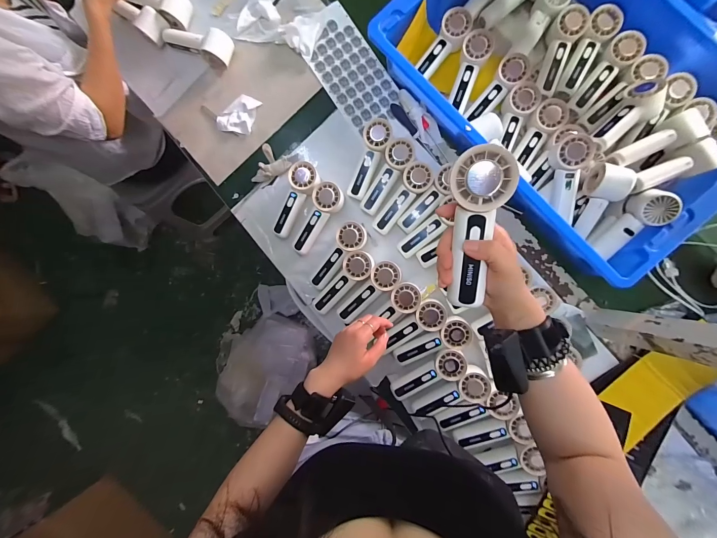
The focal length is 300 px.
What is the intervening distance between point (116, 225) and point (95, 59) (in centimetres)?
106.5

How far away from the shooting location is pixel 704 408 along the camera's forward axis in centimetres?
59.7

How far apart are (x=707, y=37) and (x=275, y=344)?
1.421m

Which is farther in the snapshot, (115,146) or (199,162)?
(115,146)

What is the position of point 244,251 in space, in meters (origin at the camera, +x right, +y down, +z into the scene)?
(-0.558, -0.085, 1.486)

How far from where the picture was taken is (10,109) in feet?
1.840

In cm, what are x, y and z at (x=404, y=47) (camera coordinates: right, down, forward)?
(9.3, -45.1, 62.0)

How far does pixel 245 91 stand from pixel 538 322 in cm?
74.3

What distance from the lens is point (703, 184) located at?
1.726 feet

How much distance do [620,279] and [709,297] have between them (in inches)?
10.56

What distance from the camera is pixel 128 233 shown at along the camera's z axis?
1.493 m

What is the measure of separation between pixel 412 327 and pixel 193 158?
62.0 cm

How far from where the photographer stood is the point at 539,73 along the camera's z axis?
24.53 inches

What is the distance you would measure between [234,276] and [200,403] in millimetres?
744

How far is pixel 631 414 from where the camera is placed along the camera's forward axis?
577mm

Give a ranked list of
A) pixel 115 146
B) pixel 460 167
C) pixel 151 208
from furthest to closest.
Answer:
pixel 151 208 > pixel 115 146 > pixel 460 167

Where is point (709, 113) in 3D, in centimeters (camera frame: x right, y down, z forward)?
(64.3, -28.6, 55.8)

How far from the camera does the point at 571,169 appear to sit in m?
0.540

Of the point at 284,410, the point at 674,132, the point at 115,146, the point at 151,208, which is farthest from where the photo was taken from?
the point at 151,208

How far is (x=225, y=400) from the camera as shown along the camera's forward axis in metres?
1.330

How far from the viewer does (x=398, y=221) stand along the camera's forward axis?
621 mm

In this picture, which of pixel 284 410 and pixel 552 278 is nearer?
pixel 284 410
